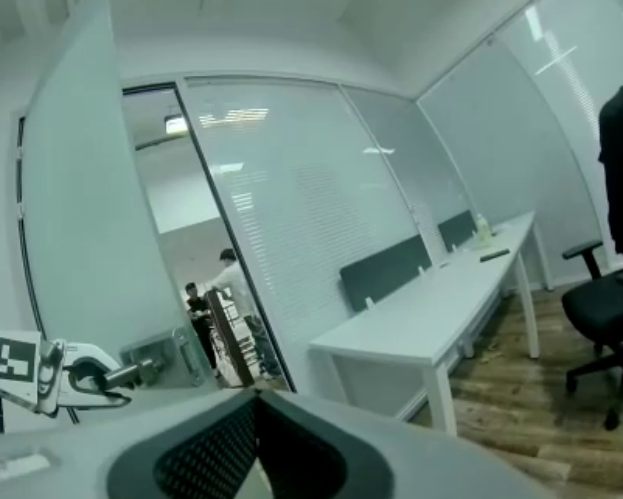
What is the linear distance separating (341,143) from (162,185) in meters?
2.21

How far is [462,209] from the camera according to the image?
2.09 meters

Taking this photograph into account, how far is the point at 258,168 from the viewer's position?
111.3cm

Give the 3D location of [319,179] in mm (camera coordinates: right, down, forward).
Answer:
(49, -383, 1288)

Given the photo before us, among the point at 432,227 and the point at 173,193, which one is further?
the point at 173,193

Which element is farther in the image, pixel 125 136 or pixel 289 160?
pixel 289 160

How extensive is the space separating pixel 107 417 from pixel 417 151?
2589mm

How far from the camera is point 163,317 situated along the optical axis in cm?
71.4

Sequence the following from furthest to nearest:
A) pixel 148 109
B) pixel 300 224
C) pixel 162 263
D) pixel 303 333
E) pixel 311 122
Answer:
pixel 148 109 > pixel 311 122 > pixel 300 224 > pixel 303 333 > pixel 162 263

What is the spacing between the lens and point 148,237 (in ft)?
2.48

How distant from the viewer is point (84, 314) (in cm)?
56.4

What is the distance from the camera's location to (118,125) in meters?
0.78

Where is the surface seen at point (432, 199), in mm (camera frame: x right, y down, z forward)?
(968, -398, 1833)

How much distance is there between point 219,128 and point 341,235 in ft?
2.74

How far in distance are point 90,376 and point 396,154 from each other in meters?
2.04

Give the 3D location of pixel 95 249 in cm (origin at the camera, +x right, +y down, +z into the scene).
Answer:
(-78.2, -1.6, 64.0)

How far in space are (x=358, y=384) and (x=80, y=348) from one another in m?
1.13

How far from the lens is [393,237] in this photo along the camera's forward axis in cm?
146.8

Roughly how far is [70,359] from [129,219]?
0.71 metres

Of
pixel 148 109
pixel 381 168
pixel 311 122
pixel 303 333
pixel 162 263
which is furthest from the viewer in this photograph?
pixel 148 109

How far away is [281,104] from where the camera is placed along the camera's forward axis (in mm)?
1334

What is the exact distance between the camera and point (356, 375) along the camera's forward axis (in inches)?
41.63

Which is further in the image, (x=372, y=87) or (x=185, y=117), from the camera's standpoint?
(x=372, y=87)
